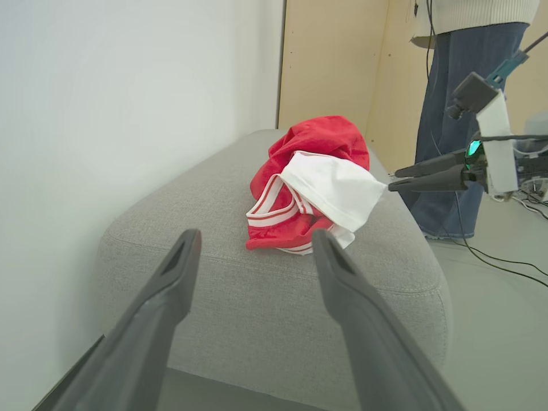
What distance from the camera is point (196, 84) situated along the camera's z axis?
27.91 inches

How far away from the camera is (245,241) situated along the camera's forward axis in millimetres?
384

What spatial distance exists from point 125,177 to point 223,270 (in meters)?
0.313

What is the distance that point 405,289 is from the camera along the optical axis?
13.66 inches

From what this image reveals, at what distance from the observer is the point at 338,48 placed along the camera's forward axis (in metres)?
1.518

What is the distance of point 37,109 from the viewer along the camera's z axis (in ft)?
1.107

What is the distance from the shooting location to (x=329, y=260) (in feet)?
0.326

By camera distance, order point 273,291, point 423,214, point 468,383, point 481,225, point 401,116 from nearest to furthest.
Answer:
point 273,291
point 468,383
point 423,214
point 481,225
point 401,116

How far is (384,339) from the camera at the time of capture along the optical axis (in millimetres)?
73

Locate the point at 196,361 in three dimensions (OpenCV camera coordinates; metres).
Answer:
(-0.111, 0.224, 0.397)

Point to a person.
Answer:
[444, 103]

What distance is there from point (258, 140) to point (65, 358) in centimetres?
72.2

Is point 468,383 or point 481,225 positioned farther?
point 481,225

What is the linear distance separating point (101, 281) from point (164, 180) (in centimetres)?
31.9

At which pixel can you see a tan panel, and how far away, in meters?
(325,57), 1.544 meters

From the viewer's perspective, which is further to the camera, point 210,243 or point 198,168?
point 198,168

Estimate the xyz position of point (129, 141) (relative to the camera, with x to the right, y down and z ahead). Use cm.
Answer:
(-27.8, -12.4, 52.0)

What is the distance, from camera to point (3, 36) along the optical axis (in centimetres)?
27.5

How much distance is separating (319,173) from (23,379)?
52.9cm
